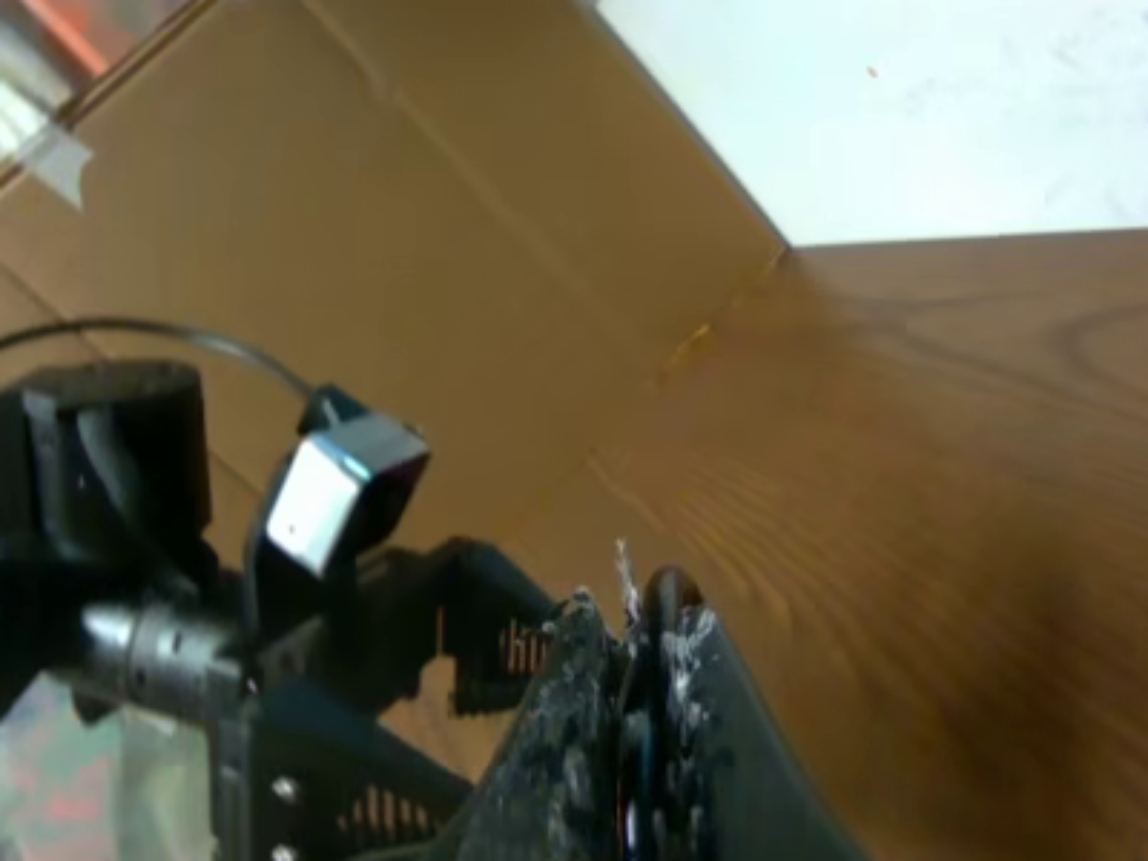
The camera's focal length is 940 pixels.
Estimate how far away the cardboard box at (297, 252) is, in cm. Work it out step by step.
Real span ≈ 59.3 cm
Endpoints: (129, 62), (524, 510)
Span in the image = √((524 - 129)² + (510 - 62)²) = 597 px
Depth = focal length · real span / span in the image = 940 · 59.3 / 597 = 93.4 cm
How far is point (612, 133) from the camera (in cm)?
101.2
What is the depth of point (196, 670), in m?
0.303
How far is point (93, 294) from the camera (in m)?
0.886
